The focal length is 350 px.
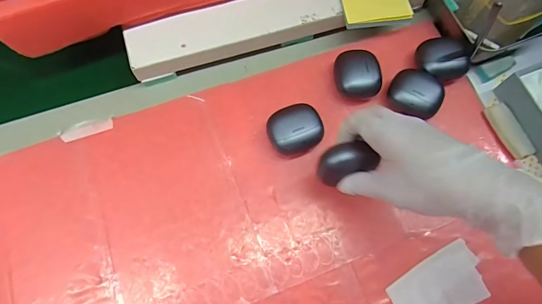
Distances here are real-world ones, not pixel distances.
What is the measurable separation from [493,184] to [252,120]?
24.3 centimetres

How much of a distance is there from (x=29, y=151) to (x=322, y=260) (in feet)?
1.091

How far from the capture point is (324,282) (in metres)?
0.343

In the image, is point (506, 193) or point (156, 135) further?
point (156, 135)

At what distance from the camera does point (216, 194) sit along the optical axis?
36.5cm

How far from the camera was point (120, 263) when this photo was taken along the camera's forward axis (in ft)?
1.130

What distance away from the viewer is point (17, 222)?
359 mm

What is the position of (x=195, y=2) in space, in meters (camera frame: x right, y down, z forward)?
(-0.083, -0.165, 0.387)

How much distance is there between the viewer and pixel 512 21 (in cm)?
36.3

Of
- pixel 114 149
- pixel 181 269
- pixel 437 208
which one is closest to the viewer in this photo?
pixel 437 208

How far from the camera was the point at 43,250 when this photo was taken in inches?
13.82

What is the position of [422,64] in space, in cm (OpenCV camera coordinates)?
(17.3, -10.1, 40.0)

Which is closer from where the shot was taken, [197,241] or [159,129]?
[197,241]

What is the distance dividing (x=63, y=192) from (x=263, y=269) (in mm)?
224

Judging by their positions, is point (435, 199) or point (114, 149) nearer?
point (435, 199)

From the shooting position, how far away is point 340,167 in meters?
0.307

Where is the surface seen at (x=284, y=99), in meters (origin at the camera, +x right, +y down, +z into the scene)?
(0.016, -0.061, 0.402)

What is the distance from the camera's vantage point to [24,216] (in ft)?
1.183

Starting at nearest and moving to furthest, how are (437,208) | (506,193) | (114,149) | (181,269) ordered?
(506,193) → (437,208) → (181,269) → (114,149)

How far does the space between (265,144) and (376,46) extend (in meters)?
0.185

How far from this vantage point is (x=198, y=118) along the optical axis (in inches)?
15.49

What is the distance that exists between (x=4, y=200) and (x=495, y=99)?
21.96 inches

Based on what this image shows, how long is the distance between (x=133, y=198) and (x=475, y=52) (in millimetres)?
406
